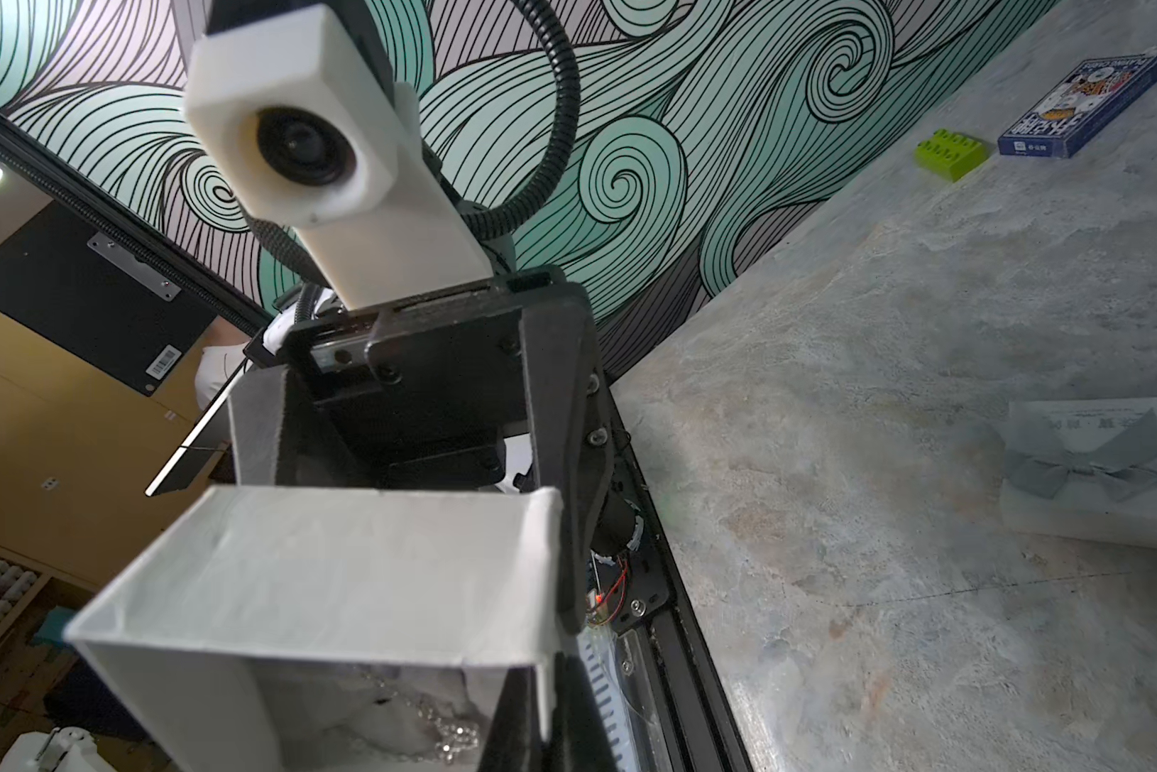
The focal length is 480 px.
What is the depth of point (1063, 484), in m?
0.305
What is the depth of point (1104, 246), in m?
0.372
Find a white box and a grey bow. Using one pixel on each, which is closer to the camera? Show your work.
White box: pixel (294, 584), depth ~ 8.2 cm
Grey bow: pixel (1037, 465), depth ~ 32.0 cm
Depths: 8.2 < 32.0
Closer: white box
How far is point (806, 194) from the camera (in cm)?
67.6
